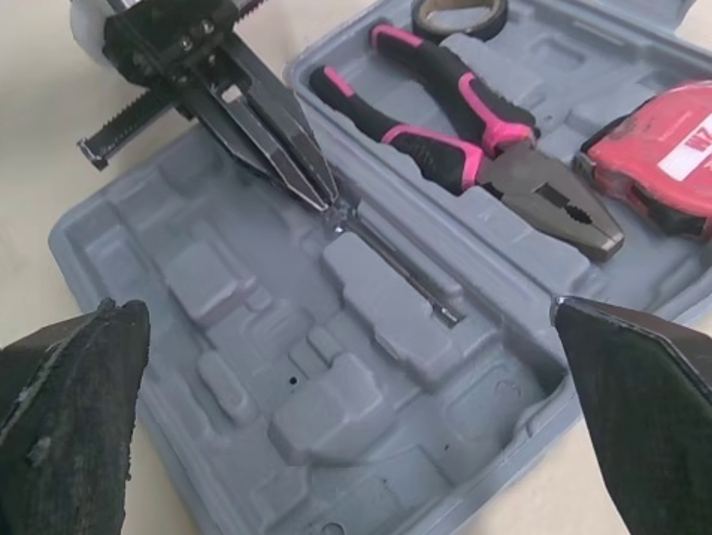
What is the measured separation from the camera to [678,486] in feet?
0.234

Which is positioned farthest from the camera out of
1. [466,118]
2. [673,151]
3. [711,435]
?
[466,118]

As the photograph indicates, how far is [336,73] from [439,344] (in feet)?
0.477

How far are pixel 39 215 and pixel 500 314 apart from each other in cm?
23.2

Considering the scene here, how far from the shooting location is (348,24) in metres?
0.288

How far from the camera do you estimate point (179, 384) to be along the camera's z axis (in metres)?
0.210

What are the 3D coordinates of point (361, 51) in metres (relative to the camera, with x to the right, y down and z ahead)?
(0.003, -0.108, 0.292)

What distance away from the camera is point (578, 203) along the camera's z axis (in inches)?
8.59

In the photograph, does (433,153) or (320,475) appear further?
(433,153)

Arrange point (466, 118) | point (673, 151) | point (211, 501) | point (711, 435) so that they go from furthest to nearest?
point (466, 118)
point (673, 151)
point (211, 501)
point (711, 435)

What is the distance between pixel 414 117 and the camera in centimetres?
26.2

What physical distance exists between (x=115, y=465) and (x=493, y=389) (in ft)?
0.447

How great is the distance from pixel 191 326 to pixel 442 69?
15.5 centimetres

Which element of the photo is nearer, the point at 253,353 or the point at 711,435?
the point at 711,435

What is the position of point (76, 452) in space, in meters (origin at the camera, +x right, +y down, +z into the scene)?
(-0.032, 0.021, 0.066)

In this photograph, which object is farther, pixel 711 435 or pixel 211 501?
pixel 211 501

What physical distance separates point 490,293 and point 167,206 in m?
0.149

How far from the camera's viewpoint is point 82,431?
0.220ft

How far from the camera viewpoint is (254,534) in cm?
17.9

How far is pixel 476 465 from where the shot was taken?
0.587ft

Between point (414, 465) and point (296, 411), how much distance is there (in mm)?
41

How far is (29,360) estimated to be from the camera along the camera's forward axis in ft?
0.214

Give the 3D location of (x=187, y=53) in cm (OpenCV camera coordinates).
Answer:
(-6.4, -8.1, 21.5)
